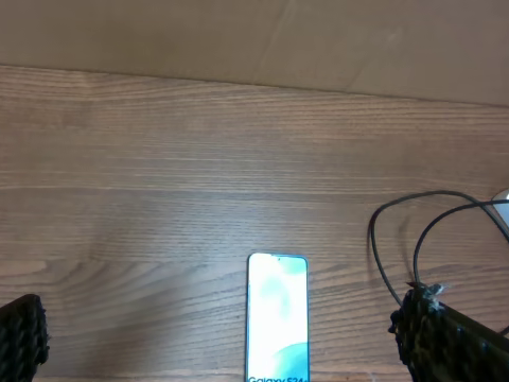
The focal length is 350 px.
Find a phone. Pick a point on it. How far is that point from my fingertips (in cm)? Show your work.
Where the fingertips would meet: at (208, 313), depth ~ 9.5 cm
Phone: at (278, 348), depth ~ 40.3 cm
Forward = object depth - fingertip depth = 40.3 - 9.5 = 30.8 cm
Right of the fingertips ~ 7.9 cm
Down from the fingertips ~ 15.0 cm
Straight-line distance = sqrt(forward**2 + right**2 + down**2) = sqrt(30.8**2 + 7.9**2 + 15.0**2) = 35.2 cm
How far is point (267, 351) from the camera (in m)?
0.401
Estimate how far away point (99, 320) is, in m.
0.390
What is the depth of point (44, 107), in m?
0.447
